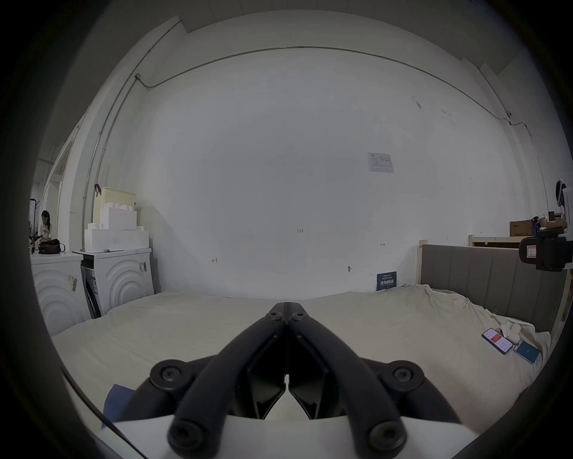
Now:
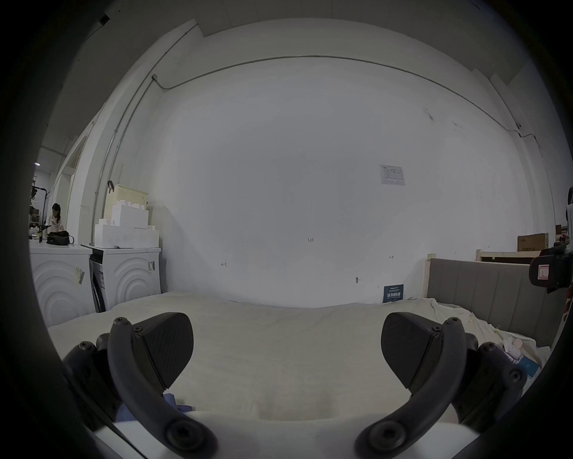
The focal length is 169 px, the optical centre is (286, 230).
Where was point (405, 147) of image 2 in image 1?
[393, 135]
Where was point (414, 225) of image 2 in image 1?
[404, 212]
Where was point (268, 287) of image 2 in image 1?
[260, 280]
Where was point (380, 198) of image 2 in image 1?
[369, 186]
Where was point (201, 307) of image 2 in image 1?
[195, 305]
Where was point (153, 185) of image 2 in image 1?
[140, 185]
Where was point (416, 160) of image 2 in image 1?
[404, 147]
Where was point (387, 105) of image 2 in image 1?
[374, 93]
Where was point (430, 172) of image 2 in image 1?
[419, 159]
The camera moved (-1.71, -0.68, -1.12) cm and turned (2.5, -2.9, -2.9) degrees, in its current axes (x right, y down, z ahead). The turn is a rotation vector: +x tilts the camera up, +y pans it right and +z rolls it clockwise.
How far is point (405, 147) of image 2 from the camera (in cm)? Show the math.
Match in image 1: (393, 135)
Lens distortion: too large to triangulate
Depth ~ 112.0 cm
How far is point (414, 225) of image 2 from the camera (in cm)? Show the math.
Match in image 1: (404, 212)
Lens distortion: too large to triangulate
Depth ~ 107.8 cm
